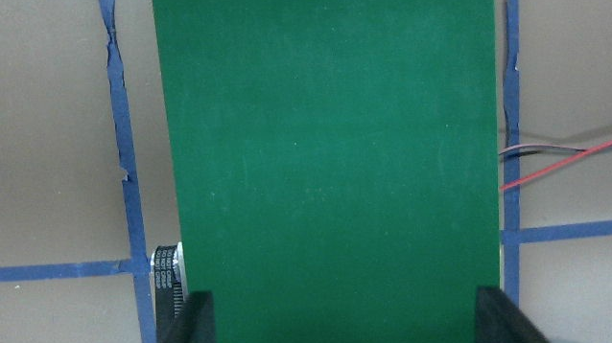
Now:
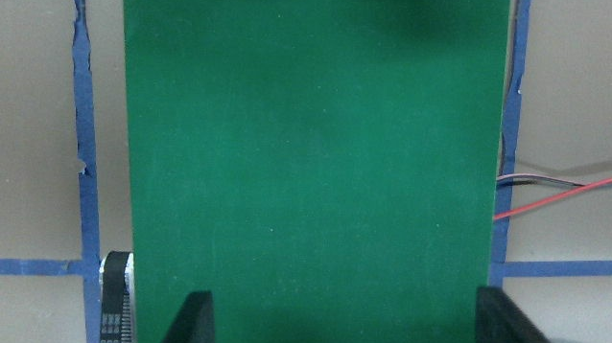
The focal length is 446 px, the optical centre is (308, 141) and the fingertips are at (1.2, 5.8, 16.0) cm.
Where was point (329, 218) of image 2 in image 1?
[345, 203]
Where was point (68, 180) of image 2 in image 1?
[113, 188]
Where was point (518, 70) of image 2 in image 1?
[513, 48]
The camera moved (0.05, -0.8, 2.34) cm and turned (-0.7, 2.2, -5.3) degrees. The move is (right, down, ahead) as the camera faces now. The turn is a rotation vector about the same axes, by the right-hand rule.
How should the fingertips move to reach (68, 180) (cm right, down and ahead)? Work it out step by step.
Same point in image 1: (113, 188)
Lens distortion: small
With the camera's turn undone = (113, 188) rotated by (0.7, -2.2, 5.3) degrees = (89, 164)
Shift in x = 89 − 68 = 21 px
Pixels from centre = 89 − 308 = -219 px
Depth = (focal length × move right − pixels from centre × move ahead) / shift = (446 × 0.05 − (-219) × 2.34) / 21 = (22.3 − (-512.46)) / 21 = 534.76 / 21 = 25.5 cm
Right of the camera = (x − centre x) × depth / focal length = (68 − 308) × 25.5 / 446 = -13.7 cm
Down from the camera = (y − centre y) × depth / focal length = (180 − 141) × 25.5 / 446 = 2.2 cm
Offset = (right, down, depth) − fingertips = (-13.7, 2.2, 25.5) − (1.2, 5.8, 16.0) = (-14.9, -3.6, 9.5) cm
Would the fingertips close on that exact spot? no
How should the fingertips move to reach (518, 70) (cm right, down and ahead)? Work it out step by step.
Same point in image 1: (513, 48)
Lens distortion: small
With the camera's turn undone = (513, 48) rotated by (0.7, -2.2, 5.3) degrees = (501, 62)
Shift in x = 501 − 518 = -17 px
Pixels from centre = 501 − 308 = 193 px
Depth = (focal length × move right − pixels from centre × move ahead) / shift = (446 × 0.05 − 193 × 2.34) / (-17) = (22.3 − 451.62) / (-17) = -429.32 / (-17) = 25.3 cm
Right of the camera = (x − centre x) × depth / focal length = (518 − 308) × 25.3 / 446 = 11.9 cm
Down from the camera = (y − centre y) × depth / focal length = (70 − 141) × 25.3 / 446 = -4.0 cm
Offset = (right, down, depth) − fingertips = (11.9, -4.0, 25.3) − (1.2, 5.8, 16.0) = (10.7, -9.8, 9.3) cm
Would the fingertips close on that exact spot? no
